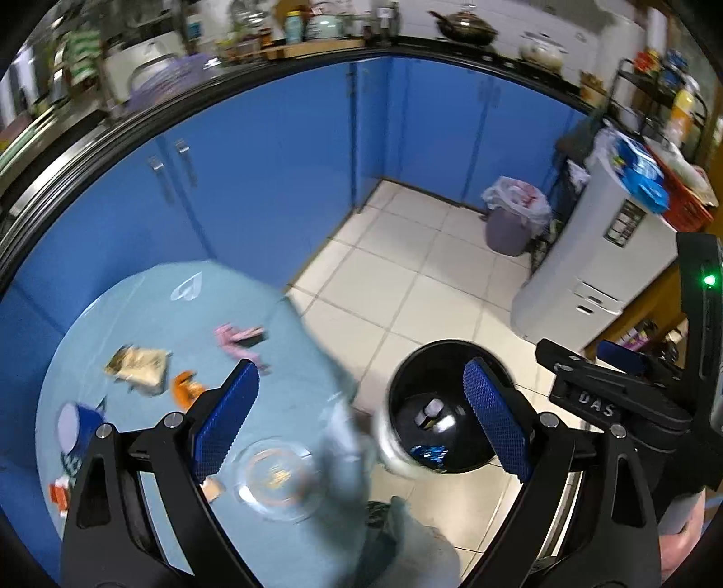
Estimate how far the tan packet at [138, 362] lies from the light blue table at [148, 312] in the physical scene. (in centimetres) Round it. Leave out the unit.
9
Looking at this photo, what's the depth of the light blue table at [148, 312] in centimetres? Round it. Leave out the unit.
31
Is the white cap at [431, 414] farther from the camera than the point at [475, 98]? (yes/no)
No.
What is the distance between the camera and the black round bin at [400, 384] in centimetres? Round it. Leave out the unit.
44
